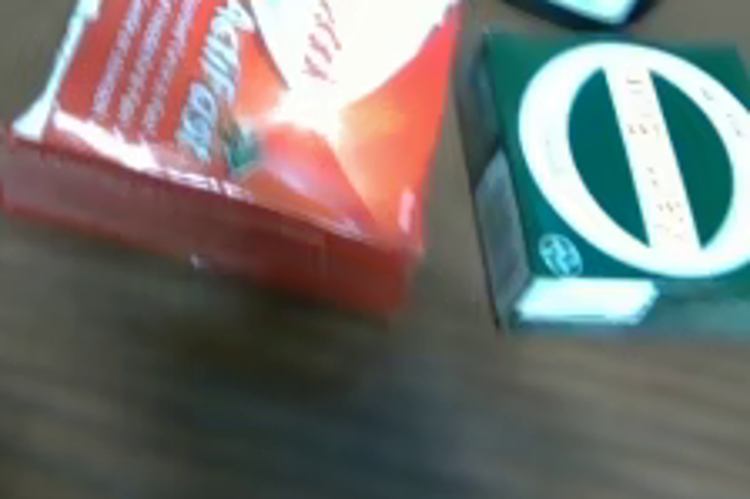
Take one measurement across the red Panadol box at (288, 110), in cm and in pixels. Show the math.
Physical size ≈ 7.7 cm
Edges: (59, 47), (430, 150)
Size in pixels = √((430 − 59)² + (150 − 47)²) = 385 px
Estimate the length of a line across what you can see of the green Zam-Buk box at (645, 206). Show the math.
Physical size ≈ 6.3 cm
Edges: (639, 329), (653, 48)
Size in pixels = √((653 − 639)² + (329 − 48)²) = 281 px
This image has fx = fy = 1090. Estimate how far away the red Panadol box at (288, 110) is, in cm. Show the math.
Distance from the camera = focal length × physical size ÷ size in pixels = 1090 × 7.7 ÷ 385 = 21.8 cm
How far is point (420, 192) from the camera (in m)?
0.213
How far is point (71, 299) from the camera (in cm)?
22.1
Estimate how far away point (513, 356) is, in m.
0.225
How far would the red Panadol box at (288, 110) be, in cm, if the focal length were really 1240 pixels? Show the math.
Distance from the camera = focal length × physical size ÷ size in pixels = 1240 × 7.7 ÷ 385 = 24.8 cm
